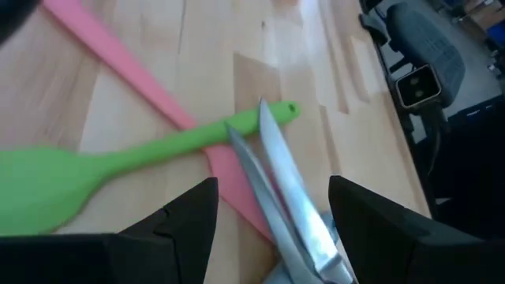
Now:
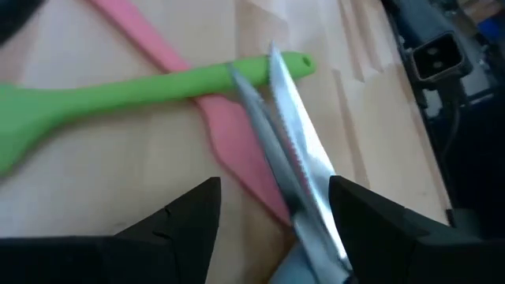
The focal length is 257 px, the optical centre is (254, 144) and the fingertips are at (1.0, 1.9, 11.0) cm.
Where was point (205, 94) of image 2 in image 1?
[209, 145]
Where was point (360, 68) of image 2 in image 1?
[346, 101]
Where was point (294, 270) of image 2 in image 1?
[278, 281]
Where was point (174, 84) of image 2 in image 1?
[185, 141]
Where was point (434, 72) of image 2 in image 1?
[416, 101]
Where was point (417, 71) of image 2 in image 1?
[402, 99]
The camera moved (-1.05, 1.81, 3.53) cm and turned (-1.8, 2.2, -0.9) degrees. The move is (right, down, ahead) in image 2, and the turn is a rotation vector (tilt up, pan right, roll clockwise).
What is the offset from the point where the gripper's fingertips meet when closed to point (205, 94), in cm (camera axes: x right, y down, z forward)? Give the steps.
Same point in image 1: (209, 145)
Lens distortion: small
Without the rotation = (209, 145) rotated by (1.8, -2.2, 0.9) degrees = (199, 136)
Disparity in y = 136 - 94 = 42 px
Pixels from centre = 136 - 144 = -8 px
Depth = (focal length * move down - pixels from centre * move ahead) / disparity = (257 * 1.81 - (-8) * 3.53) / 42 = (465.17 - (-28.24)) / 42 = 493.41 / 42 = 11.7 cm
Right of the camera = (x - centre x) * depth / focal length = (205 - 254) * 11.7 / 257 = -2.2 cm
Down from the camera = (y - centre y) * depth / focal length = (94 - 144) * 11.7 / 257 = -2.3 cm
From the fingertips = (right, down, depth) - fingertips = (-2.2, -2.3, 11.7) - (1.0, 1.9, 11.0) = (-3.2, -4.2, 0.7) cm
Between the fingers? no
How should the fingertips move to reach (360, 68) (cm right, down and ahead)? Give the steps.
Same point in image 1: (346, 101)
Lens distortion: small
Without the rotation = (346, 101) rotated by (1.8, -2.2, 0.9) degrees = (336, 95)
Disparity in y = 95 - 68 = 27 px
Pixels from centre = 95 - 144 = -49 px
Depth = (focal length * move down - pixels from centre * move ahead) / disparity = (257 * 1.81 - (-49) * 3.53) / 27 = (465.17 - (-172.97)) / 27 = 638.14 / 27 = 23.6 cm
Right of the camera ~ 9.9 cm
Down from the camera ~ -7.1 cm
From the fingertips = (right, down, depth) - fingertips = (9.9, -7.1, 23.6) - (1.0, 1.9, 11.0) = (8.9, -9.0, 12.6) cm
Between the fingers? no
